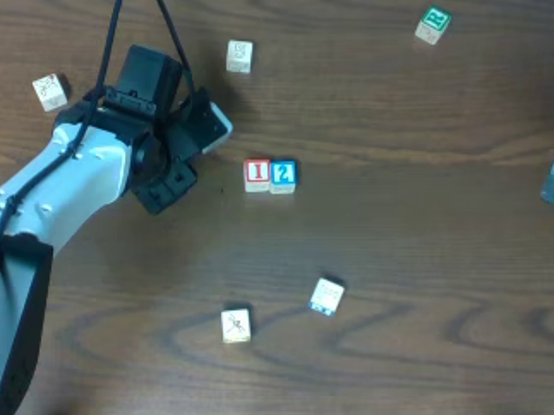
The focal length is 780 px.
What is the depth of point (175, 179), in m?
0.84
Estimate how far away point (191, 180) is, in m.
0.84
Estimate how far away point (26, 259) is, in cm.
47.4
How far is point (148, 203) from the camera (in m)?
0.84
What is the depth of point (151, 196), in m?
0.84
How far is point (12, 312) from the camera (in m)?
0.47
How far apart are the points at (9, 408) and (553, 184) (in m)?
0.44
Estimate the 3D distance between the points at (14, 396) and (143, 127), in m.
0.26
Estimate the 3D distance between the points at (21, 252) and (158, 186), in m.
0.37
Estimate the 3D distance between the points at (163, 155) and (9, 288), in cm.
34.7
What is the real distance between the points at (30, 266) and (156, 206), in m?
0.37
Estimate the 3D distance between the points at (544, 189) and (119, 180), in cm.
34.1
